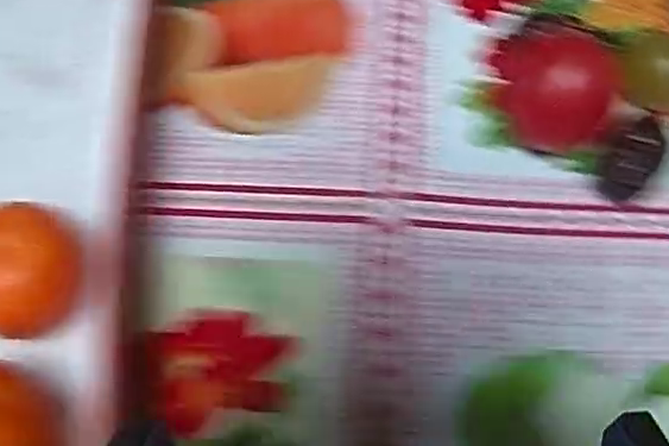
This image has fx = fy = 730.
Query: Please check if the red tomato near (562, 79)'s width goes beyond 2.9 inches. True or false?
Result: false
